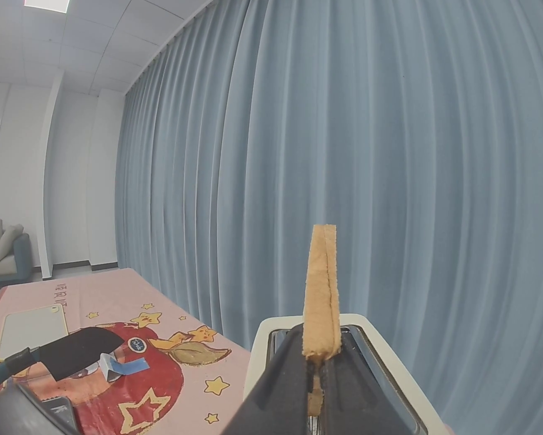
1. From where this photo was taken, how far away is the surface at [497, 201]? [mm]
Approximately 409 mm
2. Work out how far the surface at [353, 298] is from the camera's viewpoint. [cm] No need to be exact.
Approximately 73 cm
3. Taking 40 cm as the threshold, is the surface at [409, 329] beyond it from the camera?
Yes
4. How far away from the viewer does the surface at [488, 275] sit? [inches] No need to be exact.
Approximately 17 in
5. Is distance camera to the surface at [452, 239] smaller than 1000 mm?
Yes
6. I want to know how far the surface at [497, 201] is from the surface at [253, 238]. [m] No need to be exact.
Approximately 0.99 m
